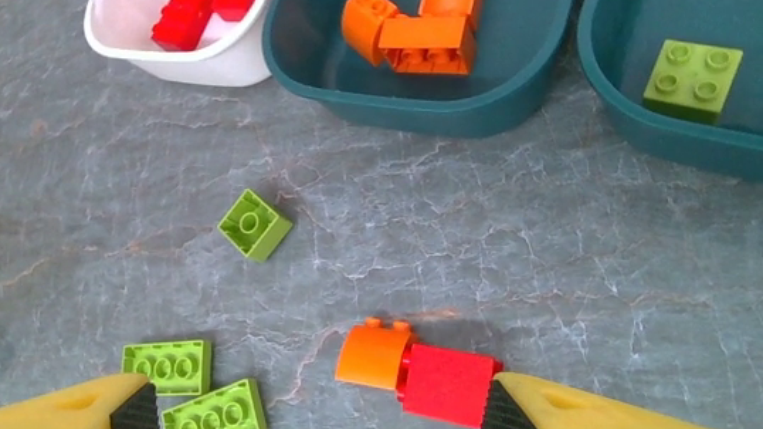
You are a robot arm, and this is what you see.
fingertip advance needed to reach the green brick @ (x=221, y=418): 16 centimetres
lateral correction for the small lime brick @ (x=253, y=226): left
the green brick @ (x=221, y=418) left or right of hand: left
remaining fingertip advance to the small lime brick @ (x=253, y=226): 23 centimetres
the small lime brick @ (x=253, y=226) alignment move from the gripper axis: left 4 centimetres, then down 10 centimetres
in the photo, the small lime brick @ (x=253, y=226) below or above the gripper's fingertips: above
